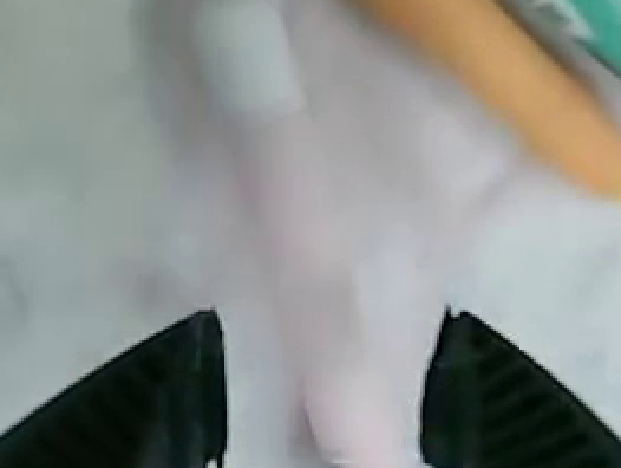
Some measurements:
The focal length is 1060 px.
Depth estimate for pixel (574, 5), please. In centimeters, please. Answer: 12.8
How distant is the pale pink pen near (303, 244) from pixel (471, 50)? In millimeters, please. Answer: 33
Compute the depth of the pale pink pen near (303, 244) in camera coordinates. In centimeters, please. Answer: 14.2
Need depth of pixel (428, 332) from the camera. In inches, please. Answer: 5.9
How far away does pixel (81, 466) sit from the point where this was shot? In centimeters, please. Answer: 10.4
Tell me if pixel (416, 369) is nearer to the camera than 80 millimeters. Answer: No.
